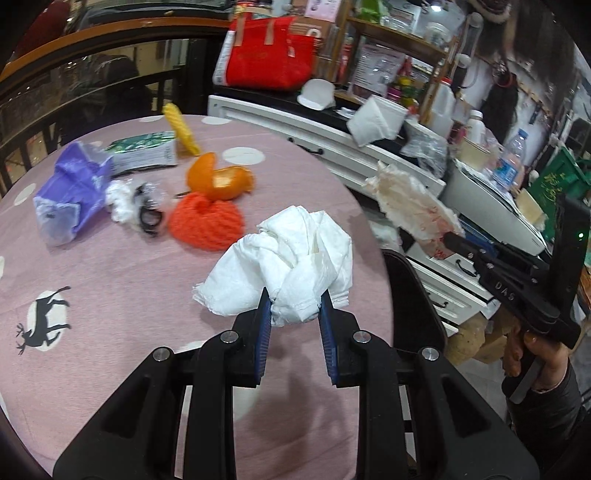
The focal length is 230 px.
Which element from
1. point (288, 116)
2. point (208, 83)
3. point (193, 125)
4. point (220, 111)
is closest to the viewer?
point (193, 125)

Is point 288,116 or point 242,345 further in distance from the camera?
point 288,116

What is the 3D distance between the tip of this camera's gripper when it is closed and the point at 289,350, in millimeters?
62

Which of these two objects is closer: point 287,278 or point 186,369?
point 186,369

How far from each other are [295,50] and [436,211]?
2.126 feet

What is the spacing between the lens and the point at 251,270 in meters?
0.121

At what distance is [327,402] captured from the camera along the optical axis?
0.137m

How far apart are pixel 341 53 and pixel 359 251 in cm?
81.8

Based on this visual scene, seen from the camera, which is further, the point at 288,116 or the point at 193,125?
the point at 288,116

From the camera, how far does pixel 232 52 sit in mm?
517

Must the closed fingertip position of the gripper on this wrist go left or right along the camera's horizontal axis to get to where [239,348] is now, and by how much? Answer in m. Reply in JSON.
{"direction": "left", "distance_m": 0.020}

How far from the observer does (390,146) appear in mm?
505

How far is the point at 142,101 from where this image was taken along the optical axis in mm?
853

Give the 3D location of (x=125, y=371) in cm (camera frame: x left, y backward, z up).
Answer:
(13.1, -11.3, -10.1)

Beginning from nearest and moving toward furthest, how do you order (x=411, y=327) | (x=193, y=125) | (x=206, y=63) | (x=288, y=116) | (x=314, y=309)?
(x=314, y=309)
(x=193, y=125)
(x=411, y=327)
(x=288, y=116)
(x=206, y=63)

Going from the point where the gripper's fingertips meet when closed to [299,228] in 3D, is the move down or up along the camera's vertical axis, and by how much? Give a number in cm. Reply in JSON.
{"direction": "up", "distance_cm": 4.1}

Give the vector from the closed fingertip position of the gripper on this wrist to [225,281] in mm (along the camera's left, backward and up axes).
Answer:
(39, 9, 10)

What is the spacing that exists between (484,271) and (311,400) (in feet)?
0.549

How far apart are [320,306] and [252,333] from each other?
0.131 ft

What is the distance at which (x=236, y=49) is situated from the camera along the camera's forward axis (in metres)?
0.511

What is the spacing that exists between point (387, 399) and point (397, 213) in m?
0.199

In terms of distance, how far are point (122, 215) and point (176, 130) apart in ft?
0.569

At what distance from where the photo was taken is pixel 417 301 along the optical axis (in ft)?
1.492

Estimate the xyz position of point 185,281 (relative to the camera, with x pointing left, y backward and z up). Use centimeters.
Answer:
(9.9, -18.2, -3.8)

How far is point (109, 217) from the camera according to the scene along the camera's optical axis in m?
0.206

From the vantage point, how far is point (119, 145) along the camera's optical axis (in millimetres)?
235

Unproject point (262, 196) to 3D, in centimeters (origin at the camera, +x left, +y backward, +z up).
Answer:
(4.4, -28.7, 5.4)
